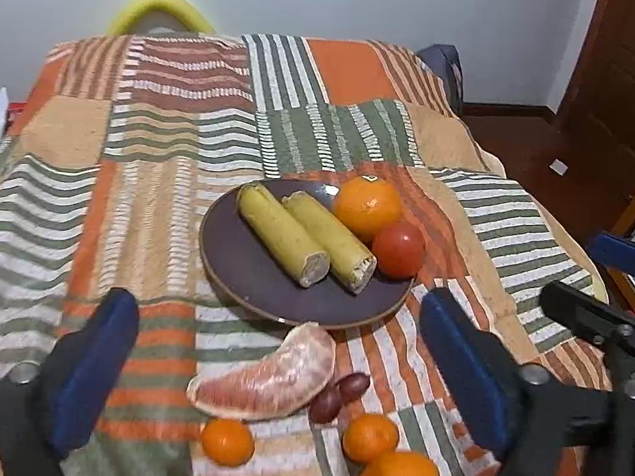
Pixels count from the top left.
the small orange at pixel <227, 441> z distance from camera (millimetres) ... 203
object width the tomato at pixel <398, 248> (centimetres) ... 4
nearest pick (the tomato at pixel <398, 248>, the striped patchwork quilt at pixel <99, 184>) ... tomato
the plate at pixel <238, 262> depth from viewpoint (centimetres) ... 33
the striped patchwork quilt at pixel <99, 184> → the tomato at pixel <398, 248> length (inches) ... 12
